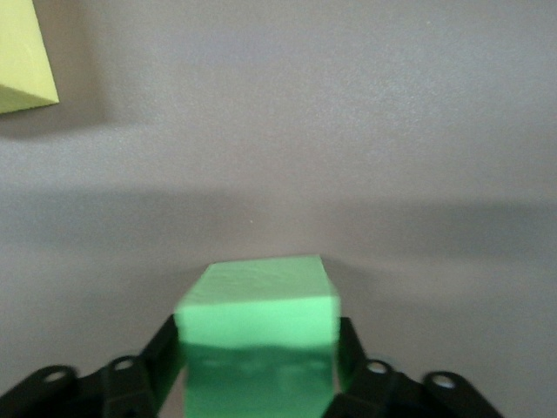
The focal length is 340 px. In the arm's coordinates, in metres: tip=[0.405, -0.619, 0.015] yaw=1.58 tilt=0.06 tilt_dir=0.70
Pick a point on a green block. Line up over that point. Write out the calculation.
Green block: at (258, 320)
Going straight down, the gripper lands at: (260, 340)
Error right in the image ~ 0.000 m
Error up in the image ~ 0.027 m
Image right, in the arm's axes = (cos(yaw), sin(yaw)) = (cos(1.58), sin(1.58)) = (-0.009, 1.000)
Image up, in the arm's axes = (-sin(yaw), cos(yaw)) = (-1.000, -0.009)
Move = error right * image right + error up * image up = 0.000 * (-0.009, 1.000) + 0.027 * (-1.000, -0.009) = (-0.027, 0.000) m
New position = tip + move = (0.405, -0.619) + (-0.027, 0.000) = (0.378, -0.619) m
Distance to move = sqrt((-0.027)**2 + 0.000**2) = 0.027 m
Lined up before the move (within 0.02 m)? 0.027 >= 0.02, so no
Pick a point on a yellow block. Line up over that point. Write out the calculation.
Yellow block: at (28, 87)
Going straight down, the gripper lands at: (260, 340)
Error right in the image ~ -0.097 m
Error up in the image ~ 0.121 m
Image right, in the arm's axes = (cos(yaw), sin(yaw)) = (cos(1.58), sin(1.58)) = (-0.009, 1.000)
Image up, in the arm's axes = (-sin(yaw), cos(yaw)) = (-1.000, -0.009)
Move = error right * image right + error up * image up = -0.097 * (-0.009, 1.000) + 0.121 * (-1.000, -0.009) = (-0.120, -0.098) m
New position = tip + move = (0.405, -0.619) + (-0.120, -0.098) = (0.285, -0.717) m
Distance to move = sqrt((-0.120)**2 + (-0.098)**2) = 0.155 m
Lined up before the move (within 0.02 m)? 0.155 >= 0.02, so no
